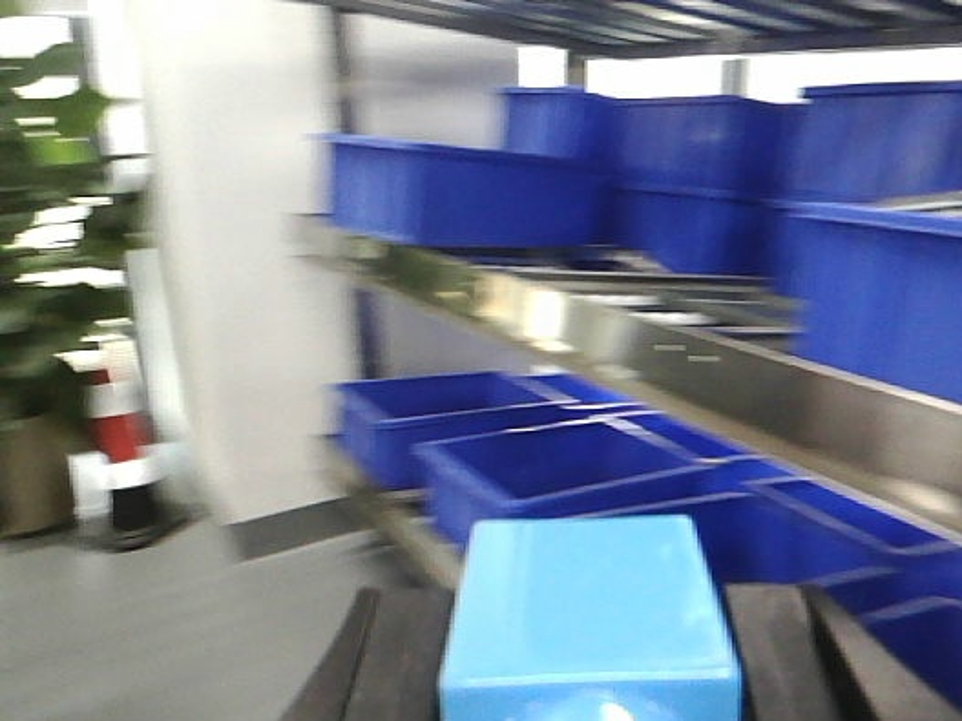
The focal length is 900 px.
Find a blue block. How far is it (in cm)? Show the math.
Pixel: (590, 685)
Endpoints: (440, 696), (740, 696)
Apparent size = 740 − 440 = 300 px
Physical size ≈ 3.0 cm
Distance = focal length × physical size ÷ apparent size = 900 × 3.0 ÷ 300 = 9.0 cm
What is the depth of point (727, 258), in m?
1.683
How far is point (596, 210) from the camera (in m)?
1.831
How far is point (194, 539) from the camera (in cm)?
238.2
